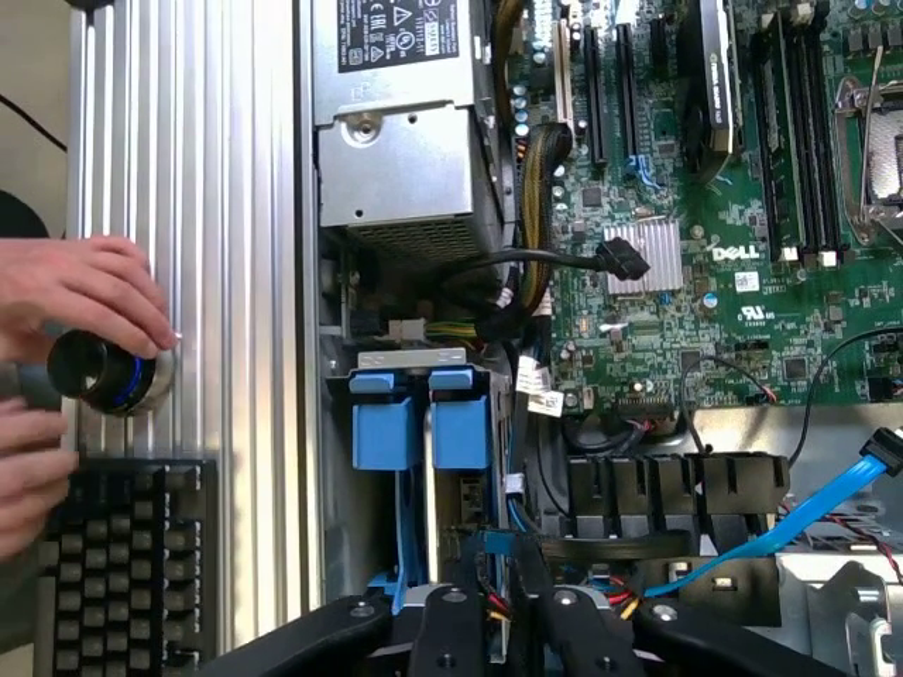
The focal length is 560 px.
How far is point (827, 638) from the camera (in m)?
0.225
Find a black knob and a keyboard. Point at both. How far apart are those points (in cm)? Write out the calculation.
Black knob: at (89, 370), depth ≈ 37.3 cm
Keyboard: at (127, 584), depth ≈ 36.7 cm
Gap in the image plane ≈ 14.6 cm
Depth gap = 37.3 - 36.7 = 0.6 cm
Distance = √(gap in the image plane² + depth gap²) = √(14.6² + 0.6²) = 14.6 cm
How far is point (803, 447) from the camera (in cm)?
33.0
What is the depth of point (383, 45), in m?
0.224
